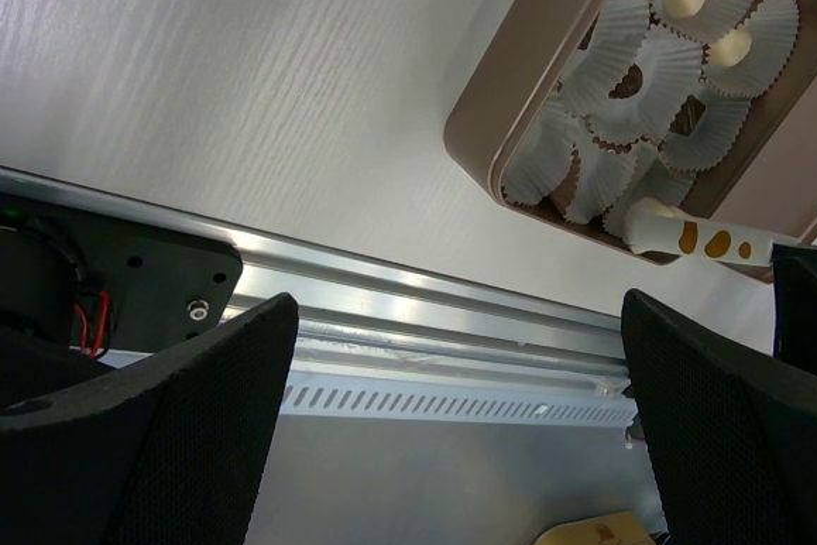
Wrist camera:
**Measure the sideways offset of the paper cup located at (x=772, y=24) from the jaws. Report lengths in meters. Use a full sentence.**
To be in line with the paper cup located at (x=772, y=24), the fingertips should slide 0.205 m to the right.

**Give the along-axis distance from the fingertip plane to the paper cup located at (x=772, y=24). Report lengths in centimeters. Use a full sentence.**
Only counting the approach direction, the paper cup located at (x=772, y=24) is forward of the fingertip plane by 24.5 cm.

